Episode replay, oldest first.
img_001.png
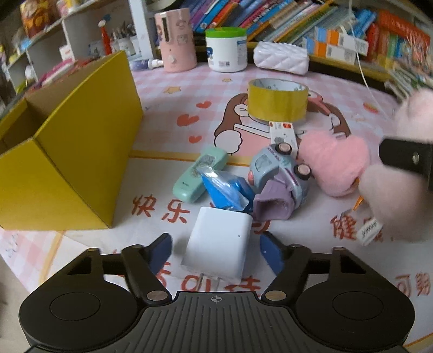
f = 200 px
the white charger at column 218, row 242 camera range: 14.2 centimeters
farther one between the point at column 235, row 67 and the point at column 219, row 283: the point at column 235, row 67
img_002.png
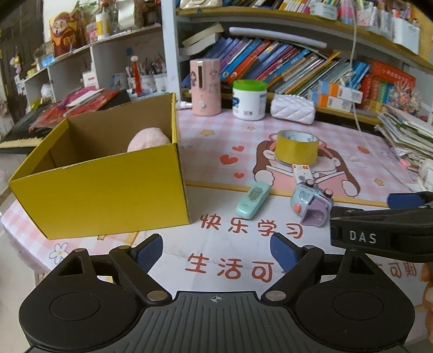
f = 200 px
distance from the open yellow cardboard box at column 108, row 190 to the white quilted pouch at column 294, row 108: 48.8 centimeters
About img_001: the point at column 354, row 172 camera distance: 14.9 centimeters
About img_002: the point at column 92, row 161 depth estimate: 17.4 centimeters
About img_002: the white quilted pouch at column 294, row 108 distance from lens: 49.1 centimeters
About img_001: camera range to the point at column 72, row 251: 16.6 centimeters
